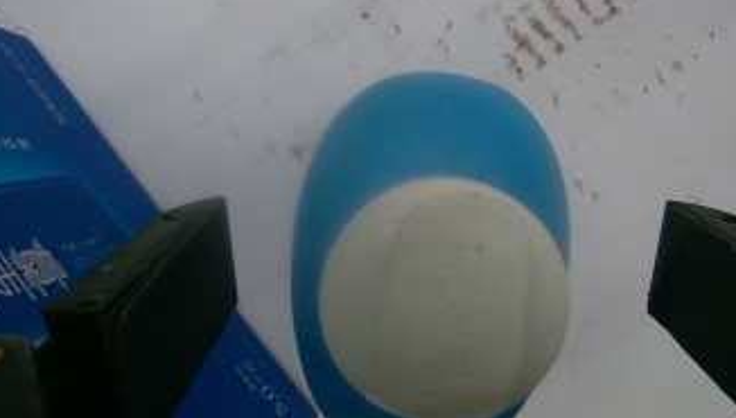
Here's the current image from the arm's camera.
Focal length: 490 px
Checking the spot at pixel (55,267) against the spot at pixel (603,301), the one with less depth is the spot at pixel (55,267).
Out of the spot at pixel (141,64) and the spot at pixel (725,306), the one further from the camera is the spot at pixel (141,64).
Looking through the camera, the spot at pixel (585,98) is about 23.8 centimetres away.
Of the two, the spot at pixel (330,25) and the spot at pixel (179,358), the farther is the spot at pixel (330,25).
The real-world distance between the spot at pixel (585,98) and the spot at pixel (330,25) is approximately 13.3 centimetres.
